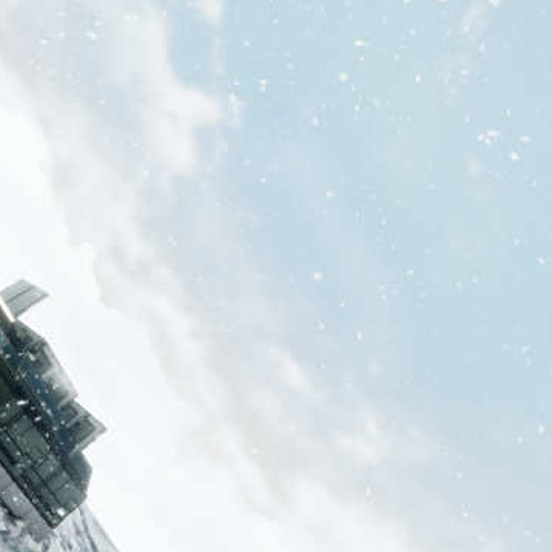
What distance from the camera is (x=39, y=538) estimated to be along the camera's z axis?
22.5m

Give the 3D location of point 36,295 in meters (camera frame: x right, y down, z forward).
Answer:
(-12.69, 0.90, 26.23)

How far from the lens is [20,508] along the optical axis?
21.5 metres

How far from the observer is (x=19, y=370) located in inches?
777

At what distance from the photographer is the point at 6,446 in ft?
66.9

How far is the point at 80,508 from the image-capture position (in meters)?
50.9

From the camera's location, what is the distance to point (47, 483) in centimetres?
2214

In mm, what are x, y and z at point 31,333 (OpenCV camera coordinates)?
(-11360, 2574, 23158)

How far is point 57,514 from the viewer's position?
22923 millimetres

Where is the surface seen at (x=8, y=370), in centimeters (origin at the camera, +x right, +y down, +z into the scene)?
(-1078, 372, 2018)

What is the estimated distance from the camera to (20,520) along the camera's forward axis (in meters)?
21.7

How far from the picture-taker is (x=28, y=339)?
2283 cm
